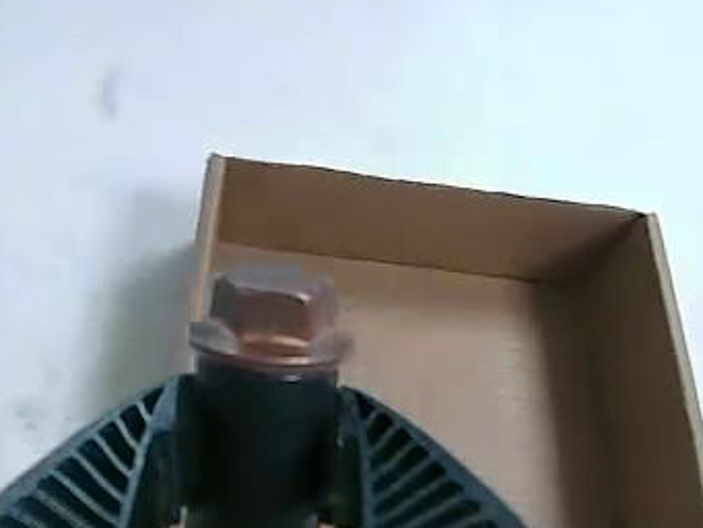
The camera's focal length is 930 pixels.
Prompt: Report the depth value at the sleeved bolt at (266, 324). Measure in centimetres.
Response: The sleeved bolt at (266, 324) sits about 11.8 centimetres away.

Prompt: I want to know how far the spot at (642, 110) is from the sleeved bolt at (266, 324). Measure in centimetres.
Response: Straight line: 34.7 centimetres.

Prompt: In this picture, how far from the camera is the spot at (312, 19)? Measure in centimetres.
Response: 41.6 centimetres, roughly.

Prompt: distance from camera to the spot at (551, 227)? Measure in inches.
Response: About 12.9 inches from the camera.

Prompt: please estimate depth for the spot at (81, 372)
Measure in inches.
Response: 11.8 inches from the camera.

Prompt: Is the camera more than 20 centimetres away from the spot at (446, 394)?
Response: Yes.

